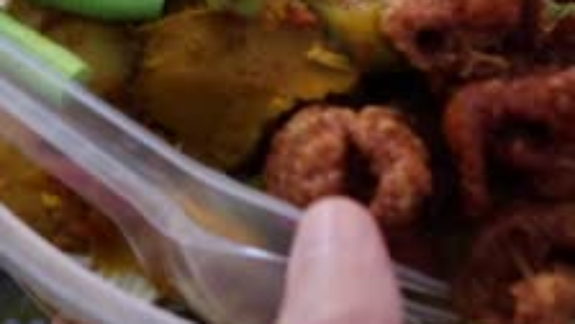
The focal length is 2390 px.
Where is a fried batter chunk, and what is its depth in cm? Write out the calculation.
Position in the image: (352, 160)
Edges: (270, 147), (429, 176)
Apparent size = sqrt((429 - 270)^2 + (176 - 147)^2) = 162 px
True size ≈ 2.8 cm
Depth = focal length * true size / apparent size = 2390 * 2.8 / 162 = 41.3 cm
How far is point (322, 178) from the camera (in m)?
0.409
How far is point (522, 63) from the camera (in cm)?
42.6
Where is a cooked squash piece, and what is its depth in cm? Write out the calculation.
Position in the image: (232, 81)
Edges: (134, 93), (352, 65)
Apparent size = sqrt((352 - 134)^2 + (93 - 65)^2) = 220 px
True size ≈ 4.0 cm
Depth = focal length * true size / apparent size = 2390 * 4.0 / 220 = 43.5 cm
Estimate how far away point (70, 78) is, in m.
0.415
